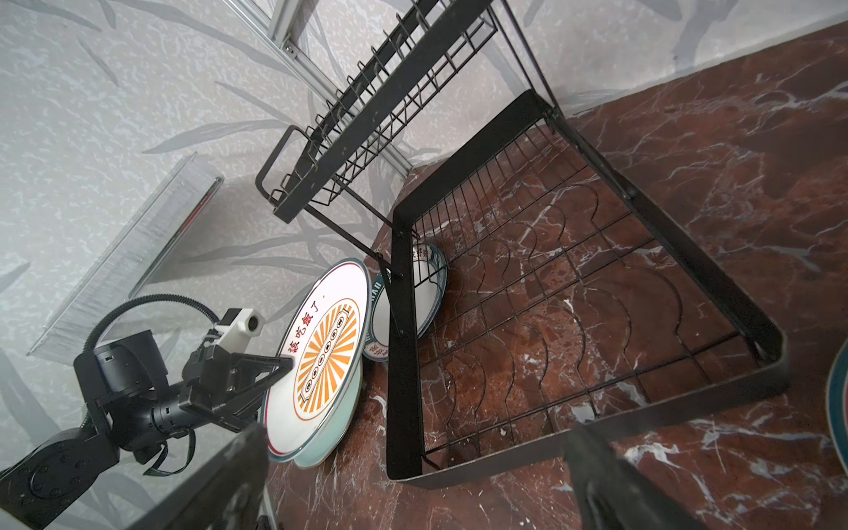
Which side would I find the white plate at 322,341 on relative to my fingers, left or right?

left

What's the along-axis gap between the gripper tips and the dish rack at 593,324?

16.7 centimeters

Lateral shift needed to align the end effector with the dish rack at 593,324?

16.7 centimeters to the right

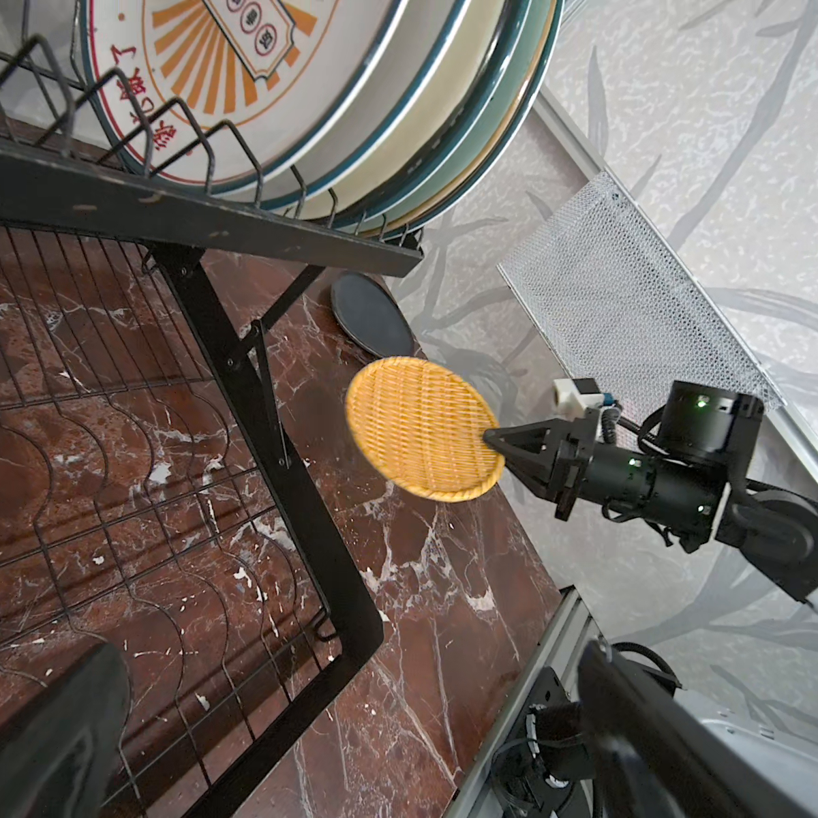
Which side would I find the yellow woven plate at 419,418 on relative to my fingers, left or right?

right

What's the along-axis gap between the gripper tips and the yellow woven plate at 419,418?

39.3 centimeters

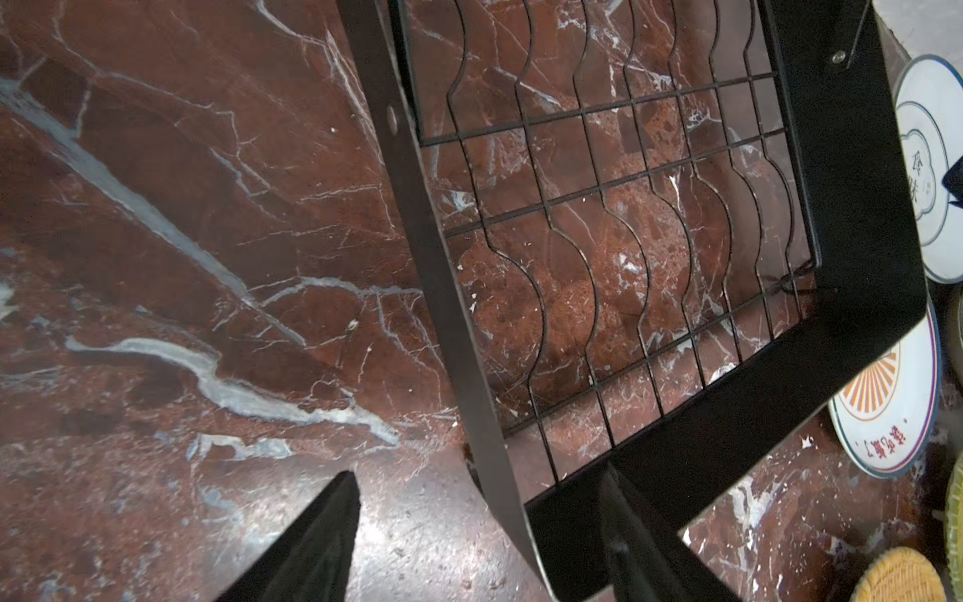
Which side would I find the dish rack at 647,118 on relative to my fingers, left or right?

right

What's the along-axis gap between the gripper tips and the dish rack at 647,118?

18.5 centimeters

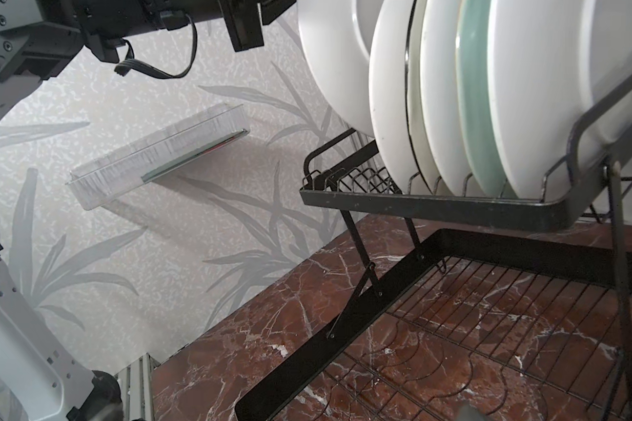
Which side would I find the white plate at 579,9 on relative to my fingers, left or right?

right

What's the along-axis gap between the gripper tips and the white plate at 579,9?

13.1 centimeters

